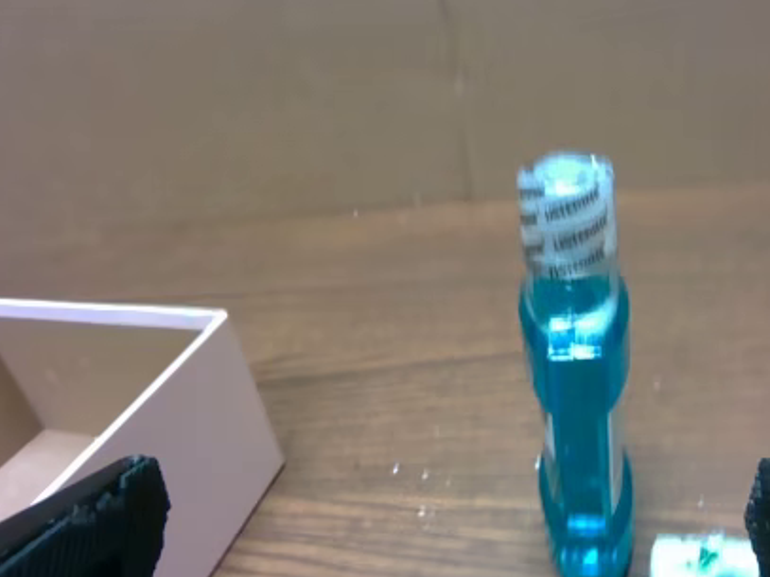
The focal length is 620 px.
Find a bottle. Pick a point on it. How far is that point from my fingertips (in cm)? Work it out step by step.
Where the fingertips would meet: pixel (447, 492), depth ≈ 9.5 cm
Bottle: pixel (574, 309), depth ≈ 19.5 cm
Forward = object depth - fingertip depth = 19.5 - 9.5 = 10.0 cm
Right of the fingertips ≈ 4.0 cm
Down from the fingertips ≈ -2.1 cm
Straight-line distance = √(forward² + right² + down²) = √(10.0² + 4.0² + (-2.1)²) = 11.0 cm
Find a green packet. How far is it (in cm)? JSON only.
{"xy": [704, 564], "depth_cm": 22.8}
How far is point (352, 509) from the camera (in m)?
0.309
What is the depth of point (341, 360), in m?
0.422
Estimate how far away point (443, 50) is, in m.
0.553
